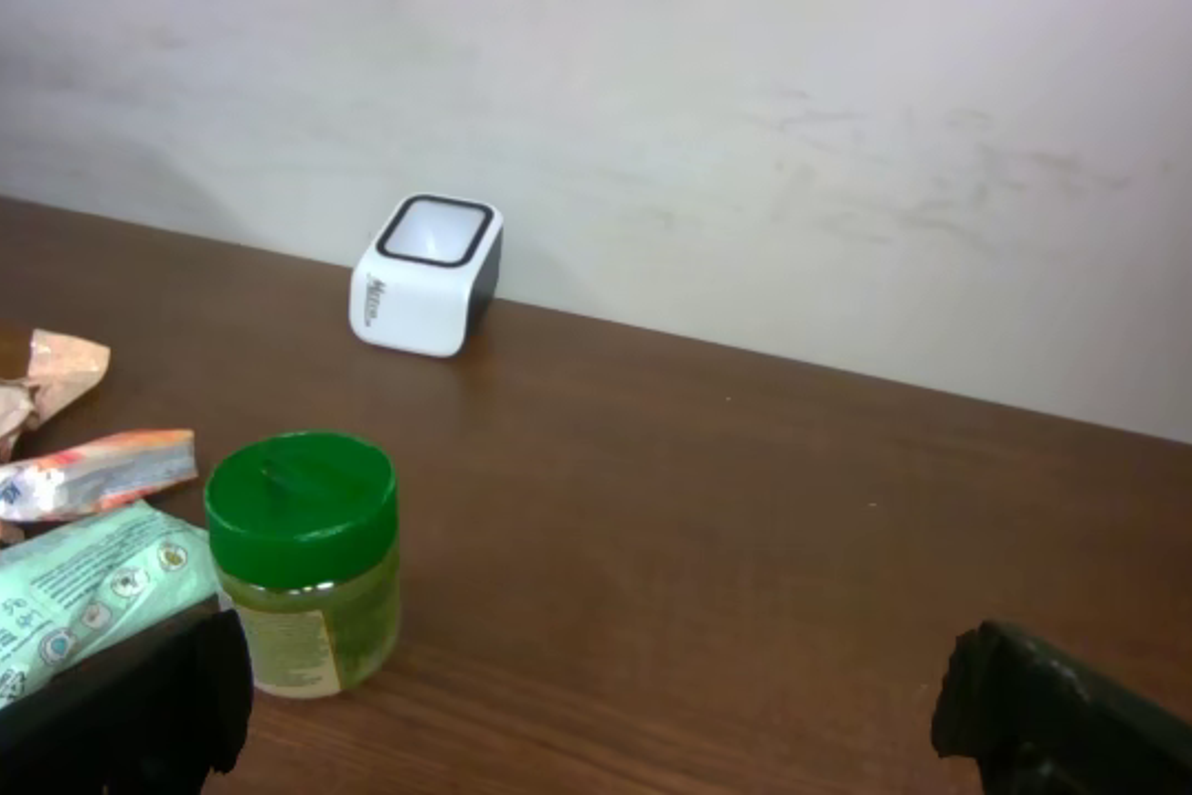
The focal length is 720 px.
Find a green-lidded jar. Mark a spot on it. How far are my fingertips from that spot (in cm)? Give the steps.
Where the fingertips would meet: at (585, 658), depth ≈ 9.5 cm
Green-lidded jar: at (301, 489), depth ≈ 25.8 cm
Forward = object depth - fingertip depth = 25.8 - 9.5 = 16.3 cm
Right of the fingertips ≈ -10.3 cm
Down from the fingertips ≈ -0.1 cm
Distance = √(forward² + right² + down²) = √(16.3² + (-10.3)² + (-0.1)²) = 19.3 cm
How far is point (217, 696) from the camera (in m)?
0.092
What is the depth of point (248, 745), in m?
0.260
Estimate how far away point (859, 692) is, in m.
0.316
